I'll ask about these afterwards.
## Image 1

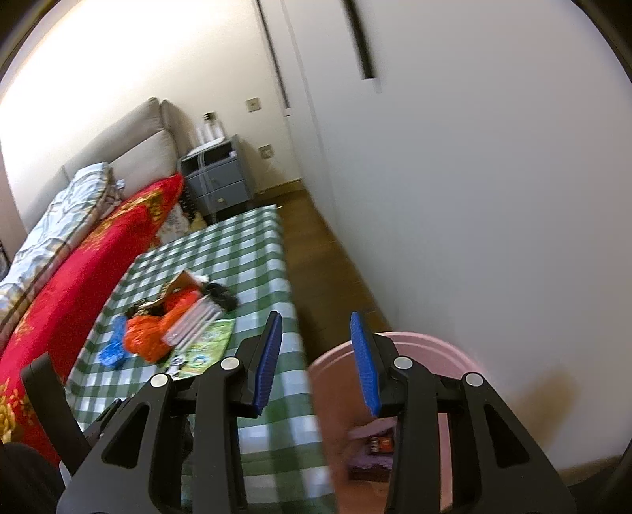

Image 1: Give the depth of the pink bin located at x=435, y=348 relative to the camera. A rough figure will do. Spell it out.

Eleven inches.

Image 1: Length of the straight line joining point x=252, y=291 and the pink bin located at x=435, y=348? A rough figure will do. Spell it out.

Eleven inches.

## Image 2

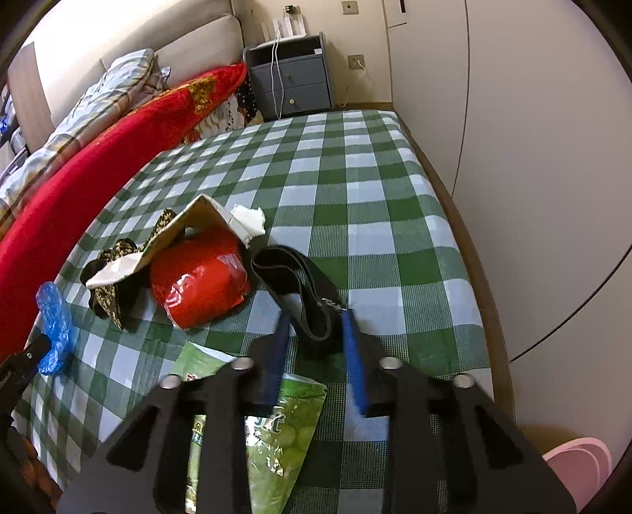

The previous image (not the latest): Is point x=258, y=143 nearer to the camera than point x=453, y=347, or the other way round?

Point x=453, y=347.

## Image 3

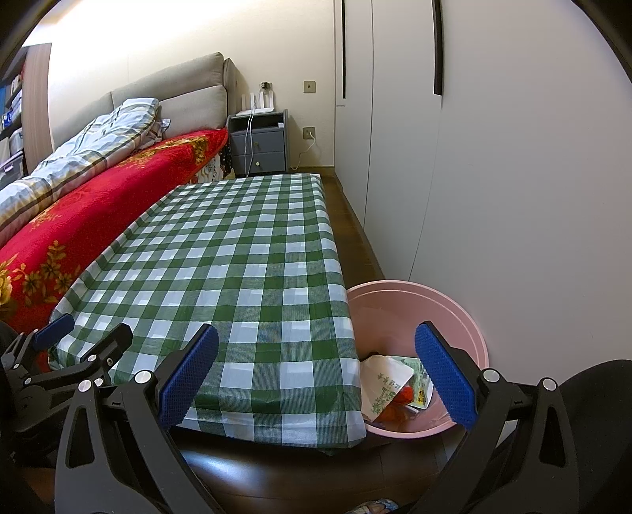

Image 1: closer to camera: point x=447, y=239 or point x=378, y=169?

Point x=447, y=239.

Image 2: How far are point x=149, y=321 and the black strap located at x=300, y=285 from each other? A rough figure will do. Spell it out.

Five inches.

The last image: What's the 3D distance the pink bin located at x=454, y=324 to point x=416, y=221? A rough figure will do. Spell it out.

Ten inches.

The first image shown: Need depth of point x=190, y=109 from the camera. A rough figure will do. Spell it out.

Forty-seven inches.

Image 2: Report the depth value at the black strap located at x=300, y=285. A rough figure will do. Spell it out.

Five inches.

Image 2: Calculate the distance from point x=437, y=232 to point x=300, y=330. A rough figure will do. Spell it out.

Five inches.

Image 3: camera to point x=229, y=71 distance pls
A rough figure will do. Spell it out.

Forty-four inches.

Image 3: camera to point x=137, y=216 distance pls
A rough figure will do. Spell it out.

Twenty inches.

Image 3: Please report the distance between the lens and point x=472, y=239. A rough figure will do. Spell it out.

Twelve inches.

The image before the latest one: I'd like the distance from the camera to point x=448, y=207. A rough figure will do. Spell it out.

Twenty-four inches.

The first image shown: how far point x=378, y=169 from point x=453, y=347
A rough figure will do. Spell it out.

Eleven inches.

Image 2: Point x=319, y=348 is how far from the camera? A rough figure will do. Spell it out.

Five inches.

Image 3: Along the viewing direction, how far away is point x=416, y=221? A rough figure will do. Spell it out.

Twenty inches.

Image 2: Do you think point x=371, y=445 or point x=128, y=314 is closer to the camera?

Point x=371, y=445.

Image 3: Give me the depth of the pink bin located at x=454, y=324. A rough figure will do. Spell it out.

Thirteen inches.

